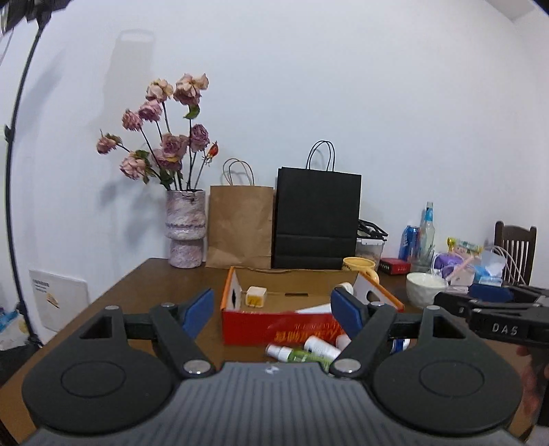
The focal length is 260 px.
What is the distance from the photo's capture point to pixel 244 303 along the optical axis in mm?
562

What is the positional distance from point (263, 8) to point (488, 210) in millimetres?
1354

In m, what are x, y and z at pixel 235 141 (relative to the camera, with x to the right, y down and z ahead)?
(-0.126, -0.291, 0.817)

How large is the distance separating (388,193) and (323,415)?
951 millimetres

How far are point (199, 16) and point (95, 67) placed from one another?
0.481 metres

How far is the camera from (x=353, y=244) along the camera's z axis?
779mm

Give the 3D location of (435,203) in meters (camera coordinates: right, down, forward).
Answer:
(0.666, -0.103, 0.898)

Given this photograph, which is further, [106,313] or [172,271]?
[172,271]

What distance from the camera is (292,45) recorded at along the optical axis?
2.502 ft

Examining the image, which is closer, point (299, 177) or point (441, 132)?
point (299, 177)

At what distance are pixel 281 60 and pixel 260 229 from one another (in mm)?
604

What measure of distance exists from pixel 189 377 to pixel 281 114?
868mm

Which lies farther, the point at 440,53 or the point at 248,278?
the point at 440,53

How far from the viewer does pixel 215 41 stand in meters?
0.742

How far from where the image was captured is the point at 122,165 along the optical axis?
0.594 m

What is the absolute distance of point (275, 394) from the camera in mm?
50

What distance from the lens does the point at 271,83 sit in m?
0.787

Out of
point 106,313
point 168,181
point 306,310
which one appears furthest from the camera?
point 168,181

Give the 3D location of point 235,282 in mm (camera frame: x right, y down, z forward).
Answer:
(-87, 122, 574)

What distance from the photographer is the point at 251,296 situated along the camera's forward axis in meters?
0.548

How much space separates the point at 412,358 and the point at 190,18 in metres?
1.143

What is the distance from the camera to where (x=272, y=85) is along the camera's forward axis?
0.789 meters

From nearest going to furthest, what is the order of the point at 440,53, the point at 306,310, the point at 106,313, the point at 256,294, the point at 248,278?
1. the point at 106,313
2. the point at 306,310
3. the point at 256,294
4. the point at 248,278
5. the point at 440,53
